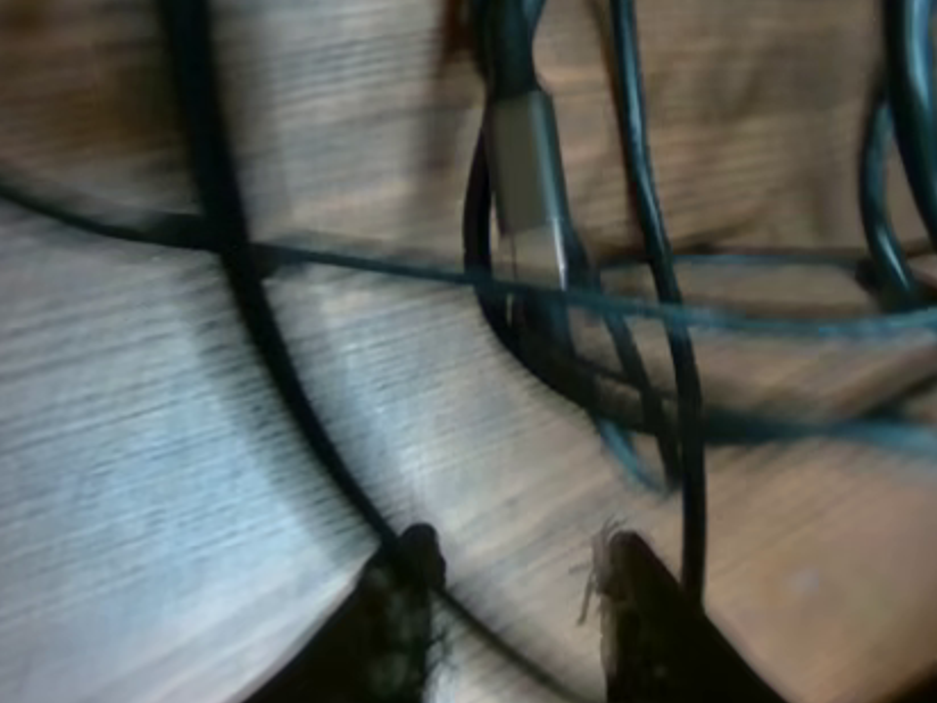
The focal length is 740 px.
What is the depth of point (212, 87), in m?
0.120
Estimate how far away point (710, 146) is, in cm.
17.2
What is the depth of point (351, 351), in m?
0.149
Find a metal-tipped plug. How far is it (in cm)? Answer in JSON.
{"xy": [524, 155], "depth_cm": 13.8}
